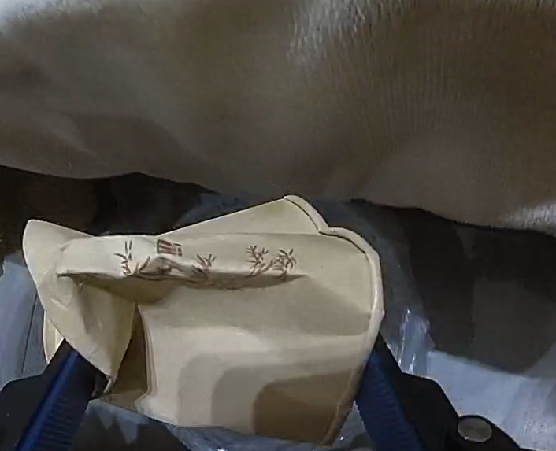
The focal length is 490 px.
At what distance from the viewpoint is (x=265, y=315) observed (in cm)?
10.7

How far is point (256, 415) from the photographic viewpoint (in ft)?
0.365

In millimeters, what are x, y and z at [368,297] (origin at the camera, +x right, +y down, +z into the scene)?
(20, 16, 105)

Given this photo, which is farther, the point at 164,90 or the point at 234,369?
the point at 164,90

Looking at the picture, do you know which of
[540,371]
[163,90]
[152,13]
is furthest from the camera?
[540,371]

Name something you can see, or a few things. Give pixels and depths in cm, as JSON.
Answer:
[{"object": "crushed beige paper cup", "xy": [216, 324], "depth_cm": 10.8}]

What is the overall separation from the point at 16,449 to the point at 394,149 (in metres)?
0.142

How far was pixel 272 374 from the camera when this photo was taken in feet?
0.356

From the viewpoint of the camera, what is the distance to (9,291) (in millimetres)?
688

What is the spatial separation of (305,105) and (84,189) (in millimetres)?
432

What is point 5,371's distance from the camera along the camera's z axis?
0.667 metres

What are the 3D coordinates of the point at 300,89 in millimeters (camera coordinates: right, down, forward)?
(7, -40, 138)

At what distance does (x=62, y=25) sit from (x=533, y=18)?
12.9cm

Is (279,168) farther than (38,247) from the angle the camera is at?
Yes

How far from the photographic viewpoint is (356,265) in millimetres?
109

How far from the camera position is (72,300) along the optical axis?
0.330 ft

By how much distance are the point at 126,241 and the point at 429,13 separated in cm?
8.6

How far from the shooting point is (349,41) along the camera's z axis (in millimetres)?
112
